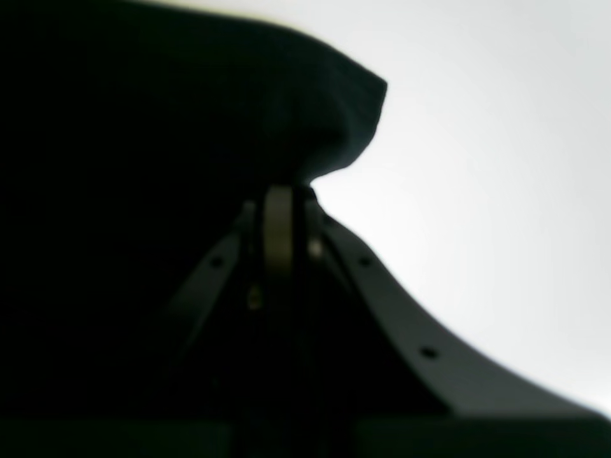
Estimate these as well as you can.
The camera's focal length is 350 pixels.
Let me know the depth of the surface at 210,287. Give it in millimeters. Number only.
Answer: 76
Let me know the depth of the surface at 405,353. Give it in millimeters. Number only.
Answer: 57
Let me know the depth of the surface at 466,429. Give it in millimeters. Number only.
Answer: 38
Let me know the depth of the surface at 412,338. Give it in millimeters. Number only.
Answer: 61
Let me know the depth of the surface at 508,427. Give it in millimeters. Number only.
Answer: 38
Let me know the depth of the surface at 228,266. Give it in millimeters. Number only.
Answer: 85
